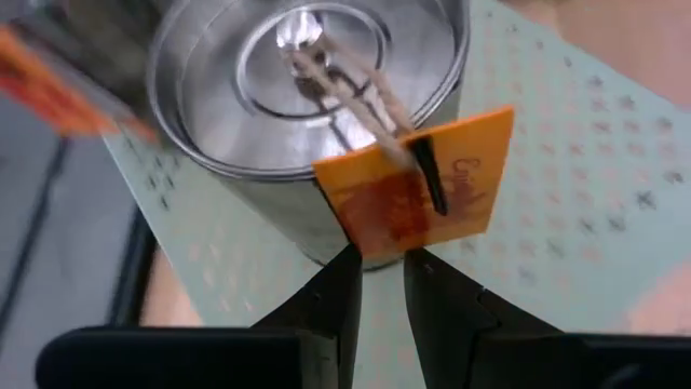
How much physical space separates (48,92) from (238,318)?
0.11m

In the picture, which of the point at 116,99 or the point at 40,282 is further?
the point at 40,282

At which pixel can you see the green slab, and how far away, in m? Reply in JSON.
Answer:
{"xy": [561, 195], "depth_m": 0.140}

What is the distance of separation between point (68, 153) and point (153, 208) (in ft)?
5.91

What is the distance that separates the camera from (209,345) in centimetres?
3.5

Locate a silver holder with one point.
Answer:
(308, 80)

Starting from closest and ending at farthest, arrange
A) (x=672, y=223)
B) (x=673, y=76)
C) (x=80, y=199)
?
(x=672, y=223) → (x=673, y=76) → (x=80, y=199)

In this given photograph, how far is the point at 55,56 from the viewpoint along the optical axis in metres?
0.12

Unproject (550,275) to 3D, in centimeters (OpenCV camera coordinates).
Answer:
(7.6, 2.9, 13.1)

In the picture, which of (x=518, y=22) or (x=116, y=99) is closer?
(x=116, y=99)

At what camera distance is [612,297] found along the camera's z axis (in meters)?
0.12

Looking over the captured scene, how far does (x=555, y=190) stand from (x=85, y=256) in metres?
1.63

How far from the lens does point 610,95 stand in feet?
0.50

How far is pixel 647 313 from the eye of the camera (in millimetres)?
233

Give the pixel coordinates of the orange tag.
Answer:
(416, 195)

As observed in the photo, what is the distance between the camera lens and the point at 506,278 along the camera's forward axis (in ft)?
0.44

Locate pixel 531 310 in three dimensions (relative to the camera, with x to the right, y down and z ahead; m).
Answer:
(0.067, 0.041, 0.128)

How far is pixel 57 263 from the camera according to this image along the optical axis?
52.81 inches

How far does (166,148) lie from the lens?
187 millimetres

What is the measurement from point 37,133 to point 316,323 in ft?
7.10
